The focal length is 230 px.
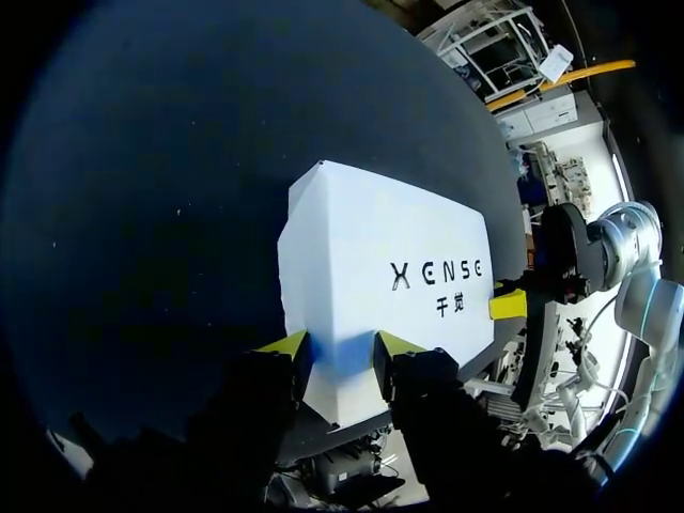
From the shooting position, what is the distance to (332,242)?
107 millimetres

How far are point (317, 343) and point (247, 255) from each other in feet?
0.205

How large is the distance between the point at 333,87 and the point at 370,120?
0.048 m

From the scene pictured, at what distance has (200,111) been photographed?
0.353ft

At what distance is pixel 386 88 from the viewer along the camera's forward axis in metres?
0.213

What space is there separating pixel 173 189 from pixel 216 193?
0.028m

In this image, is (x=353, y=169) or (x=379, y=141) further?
(x=379, y=141)

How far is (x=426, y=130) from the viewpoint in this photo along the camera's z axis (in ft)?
0.794

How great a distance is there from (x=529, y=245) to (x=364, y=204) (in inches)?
166.56

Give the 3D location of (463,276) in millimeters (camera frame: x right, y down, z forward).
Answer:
(100, 21, 170)

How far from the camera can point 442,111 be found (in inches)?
11.25

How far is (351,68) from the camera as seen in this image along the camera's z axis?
0.187 m

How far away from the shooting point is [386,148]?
19.4 centimetres

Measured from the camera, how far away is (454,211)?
17.7 cm

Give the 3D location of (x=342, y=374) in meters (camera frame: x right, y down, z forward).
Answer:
(-0.001, 0.061, 0.099)

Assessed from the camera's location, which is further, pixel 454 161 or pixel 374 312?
pixel 454 161

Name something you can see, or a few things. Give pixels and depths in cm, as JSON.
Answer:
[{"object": "box", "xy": [363, 245], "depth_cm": 11.7}]

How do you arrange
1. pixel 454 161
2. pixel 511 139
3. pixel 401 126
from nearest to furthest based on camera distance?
pixel 401 126 < pixel 454 161 < pixel 511 139
